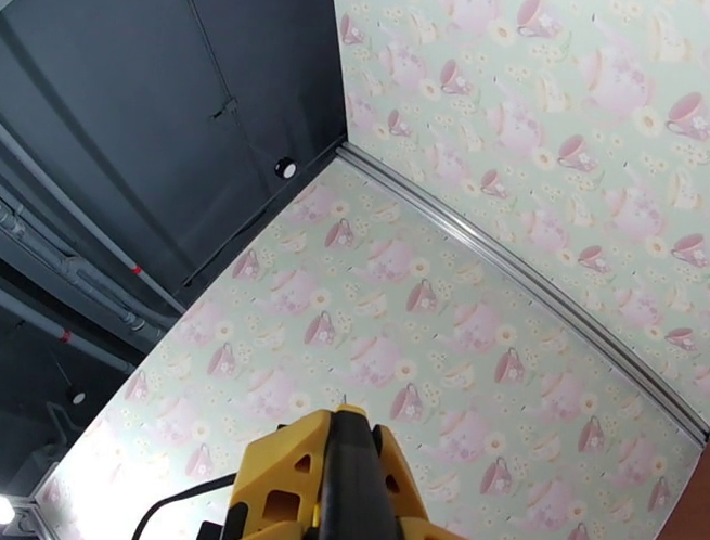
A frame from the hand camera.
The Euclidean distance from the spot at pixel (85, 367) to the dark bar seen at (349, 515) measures 3.00 m.
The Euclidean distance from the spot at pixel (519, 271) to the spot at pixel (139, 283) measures 2.40 m.
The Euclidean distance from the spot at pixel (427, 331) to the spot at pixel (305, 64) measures 2.46 m.
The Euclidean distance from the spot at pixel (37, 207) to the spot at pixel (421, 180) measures 1.81 m.
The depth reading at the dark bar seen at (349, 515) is 0.08 m.
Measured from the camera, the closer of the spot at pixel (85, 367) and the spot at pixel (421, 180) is the spot at pixel (421, 180).
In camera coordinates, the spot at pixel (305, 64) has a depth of 2.73 m.
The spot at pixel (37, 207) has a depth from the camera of 1.71 m.
